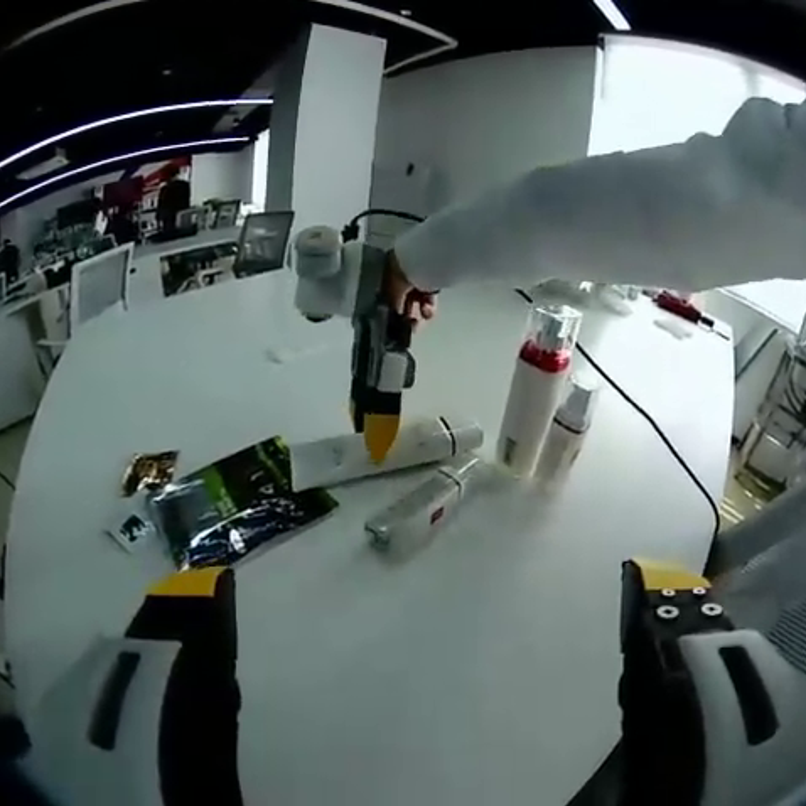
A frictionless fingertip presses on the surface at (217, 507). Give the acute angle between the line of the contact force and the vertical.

1 degree

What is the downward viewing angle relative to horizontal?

33 degrees

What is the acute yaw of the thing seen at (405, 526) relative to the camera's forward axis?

44 degrees

